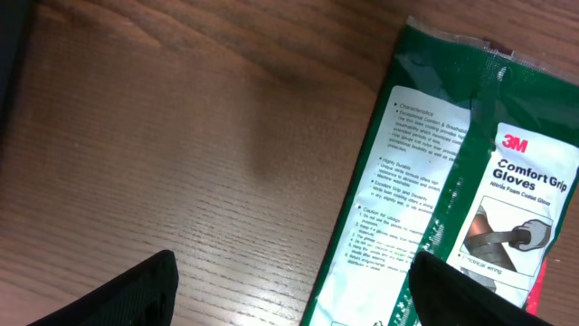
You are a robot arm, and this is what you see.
| the surface at x=427, y=133 to the surface at x=511, y=112 straight line (centimeters) | 5 |
| camera-to-surface at x=533, y=119 distance (centimeters) | 18 |
| point-to-point distance the surface at x=23, y=173–the surface at x=162, y=217 (centimeters) | 9 |
| the surface at x=162, y=217 depth value (centimeters) | 20 |
